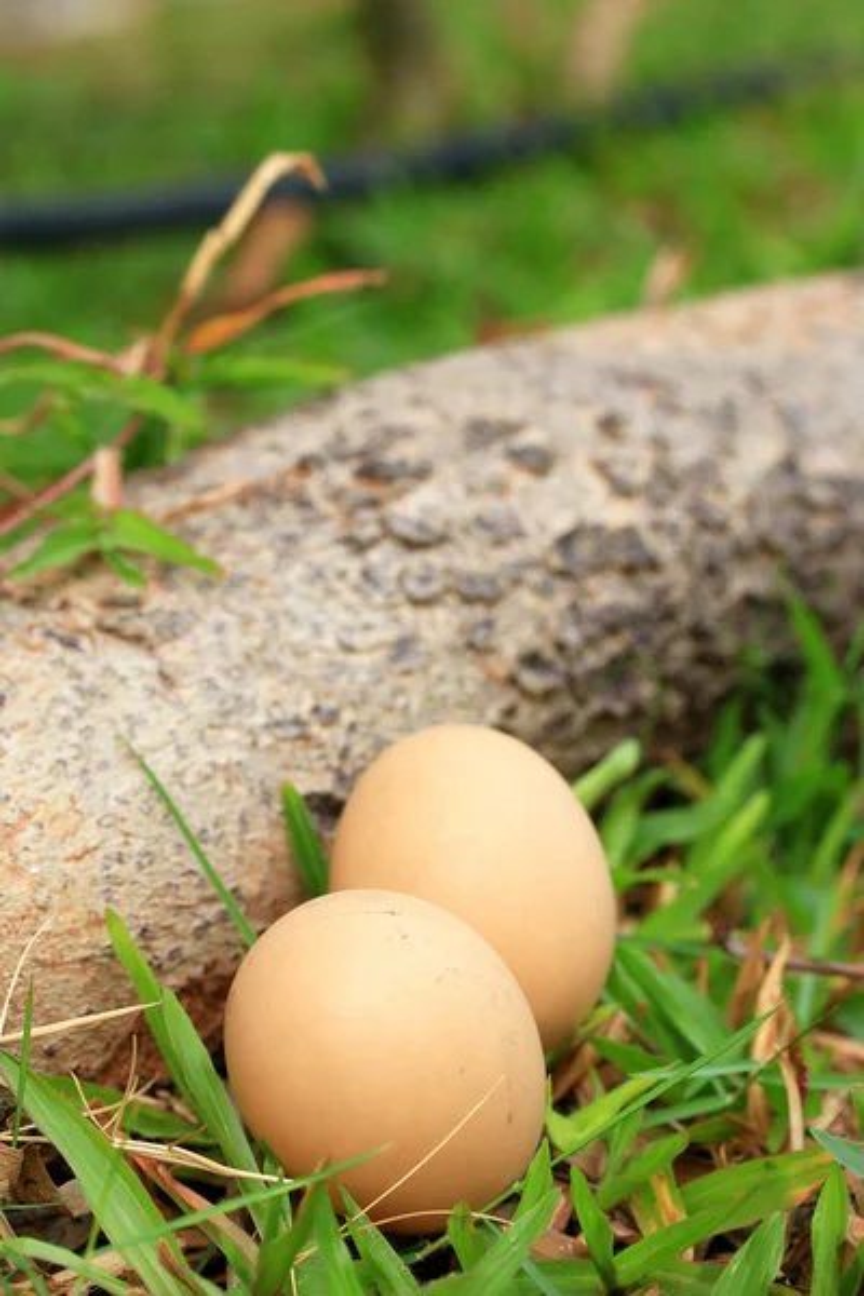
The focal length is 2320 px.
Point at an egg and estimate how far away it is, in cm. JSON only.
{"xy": [385, 1055], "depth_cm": 31.3}
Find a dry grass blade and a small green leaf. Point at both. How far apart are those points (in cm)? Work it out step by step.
Dry grass blade: at (232, 234), depth ≈ 42.4 cm
Small green leaf: at (184, 1055), depth ≈ 33.8 cm
Gap across the image ≈ 13.5 cm
Depth gap = 42.4 - 33.8 = 8.6 cm
Distance = √(gap across the image² + depth gap²) = √(13.5² + 8.6²) = 16.0 cm
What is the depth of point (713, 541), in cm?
44.2
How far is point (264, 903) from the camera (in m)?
0.371
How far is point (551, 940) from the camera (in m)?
0.344
